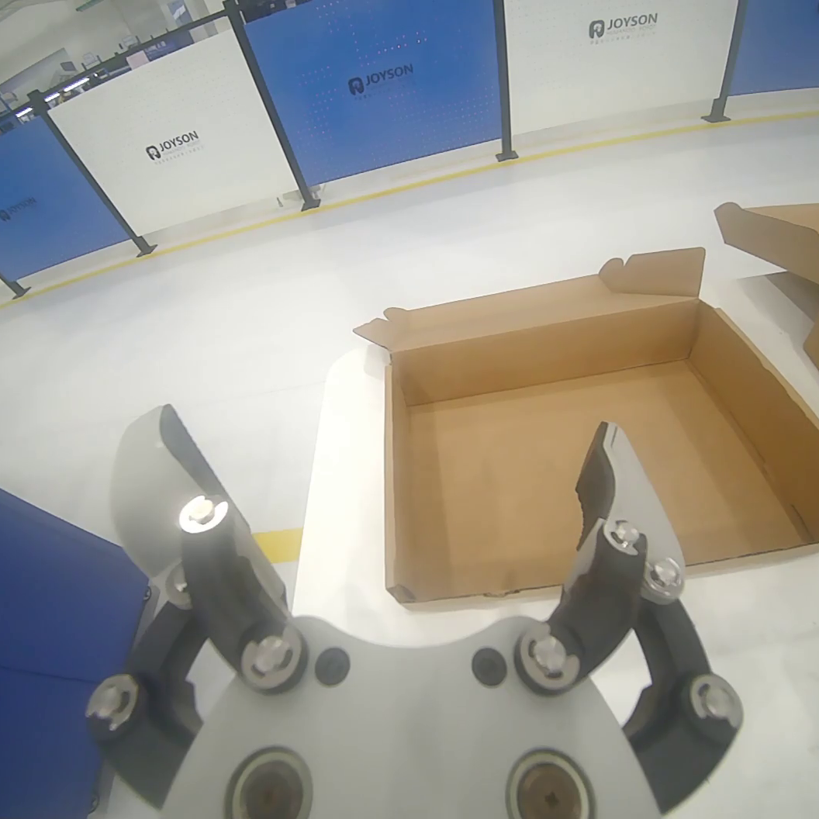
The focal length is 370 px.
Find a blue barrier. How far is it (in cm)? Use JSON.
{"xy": [371, 84], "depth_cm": 226.9}
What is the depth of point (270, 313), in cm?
200.1
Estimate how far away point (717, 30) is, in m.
1.992
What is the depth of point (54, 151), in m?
2.338
